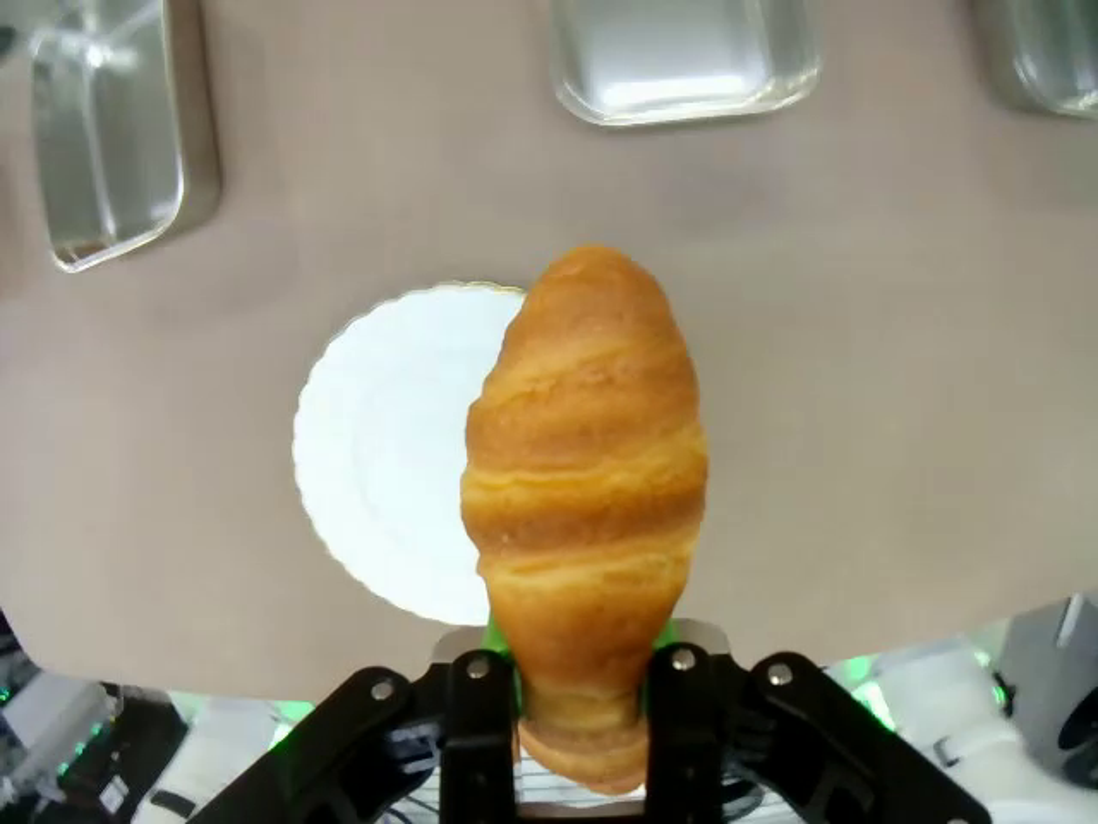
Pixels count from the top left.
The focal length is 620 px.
<question>If the white plate at [390, 390] were picked up and set down at the bread, which way would it have moved across the image: left or right?</question>
<answer>right</answer>
<question>Which way, closer to the camera or farther from it, must the bread be carried to arrive at the white plate at [390, 390]?</question>
<answer>farther</answer>
<question>In terms of width, is the bread smaller than 10 cm? Answer yes or no.</question>
<answer>yes</answer>
